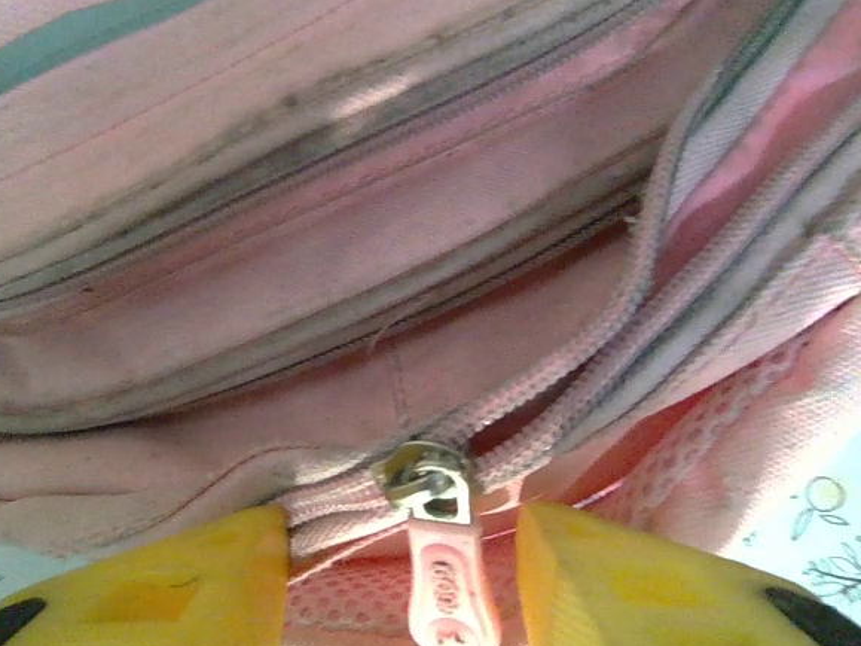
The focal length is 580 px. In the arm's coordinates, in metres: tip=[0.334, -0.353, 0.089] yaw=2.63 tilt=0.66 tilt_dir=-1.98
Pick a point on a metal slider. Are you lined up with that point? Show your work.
Metal slider: at (429, 485)
Spot straight below the gripper: (401, 533)
Error right in the picture: about 0.005 m
Error up in the picture: about 0.008 m
Picture right, in the arm's axes = (cos(yaw), sin(yaw)) = (cos(2.63), sin(2.63)) = (-0.872, 0.490)
Picture up, in the arm's axes = (-sin(yaw), cos(yaw)) = (-0.490, -0.872)
Move = error right * picture right + error up * picture up = 0.005 * (-0.872, 0.490) + 0.008 * (-0.490, -0.872) = (-0.008, -0.005) m
Goal = tip + move = (0.334, -0.353) + (-0.008, -0.005) = (0.326, -0.358) m
Distance to move = sqrt((-0.008)^2 + (-0.005)^2) = 0.009 m
Lined up (within 0.02 m)? 0.009 < 0.02, so yes
